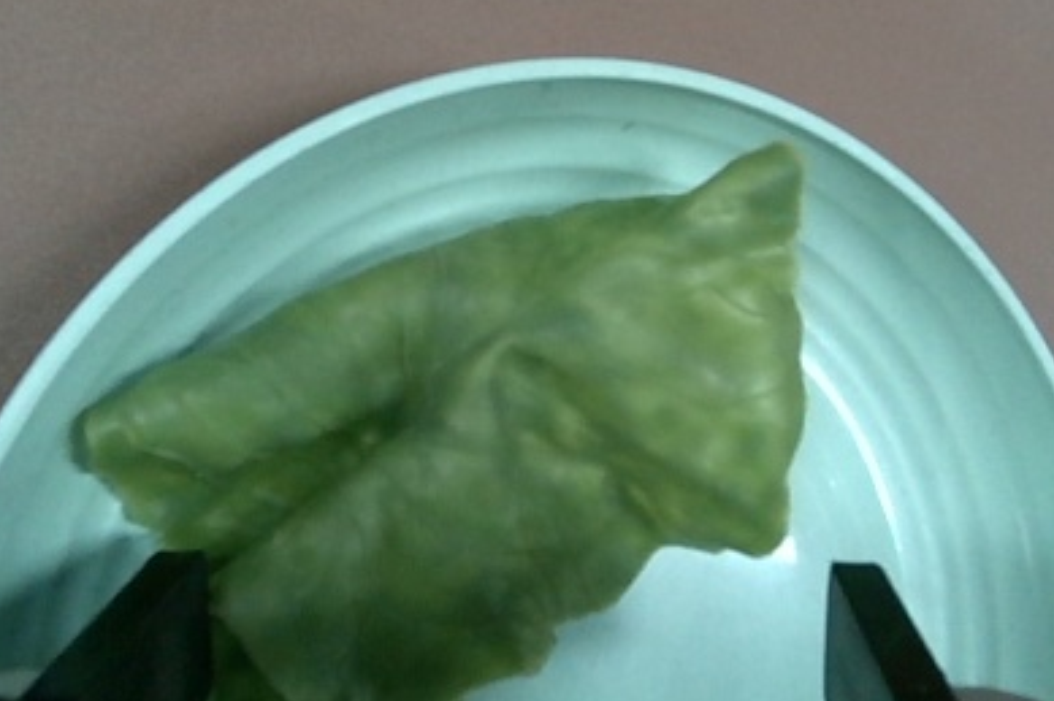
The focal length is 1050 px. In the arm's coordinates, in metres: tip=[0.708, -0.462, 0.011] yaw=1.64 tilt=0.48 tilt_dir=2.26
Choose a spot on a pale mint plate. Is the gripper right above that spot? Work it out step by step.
Pale mint plate: pixel (984, 445)
Where the gripper would land: (519, 611)
Offset right in the image ≈ 0.094 m
Offset up in the image ≈ 0.023 m
Image right, in the arm's axes = (cos(yaw), sin(yaw)) = (cos(1.64), sin(1.64)) = (-0.069, 0.998)
Image up, in the arm's axes = (-sin(yaw), cos(yaw)) = (-0.998, -0.069)
Move = offset right × image right + offset up × image up = 0.094 × (-0.069, 0.998) + 0.023 × (-0.998, -0.069) = (-0.029, 0.092) m
Target = tip + move = (0.708, -0.462) + (-0.029, 0.092) = (0.679, -0.370) m
Distance to move = √((-0.029)² + 0.092²) = 0.096 m
Lined up (within 0.02 m)? 0.096 ≥ 0.02, so no
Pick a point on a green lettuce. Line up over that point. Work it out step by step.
Green lettuce: pixel (499, 445)
Where the gripper would land: (519, 611)
Offset right in the image ≈ -0.007 m
Offset up in the image ≈ 0.027 m
Image right, in the arm's axes = (cos(yaw), sin(yaw)) = (cos(1.64), sin(1.64)) = (-0.069, 0.998)
Image up, in the arm's axes = (-sin(yaw), cos(yaw)) = (-0.998, -0.069)
Move = offset right × image right + offset up × image up = -0.007 × (-0.069, 0.998) + 0.027 × (-0.998, -0.069) = (-0.026, -0.009) m
Target = tip + move = (0.708, -0.462) + (-0.026, -0.009) = (0.682, -0.471) m
Distance to move = √((-0.026)² + (-0.009)²) = 0.028 m
Lined up to begin with (within 0.02 m)? 0.028 ≥ 0.02, so no
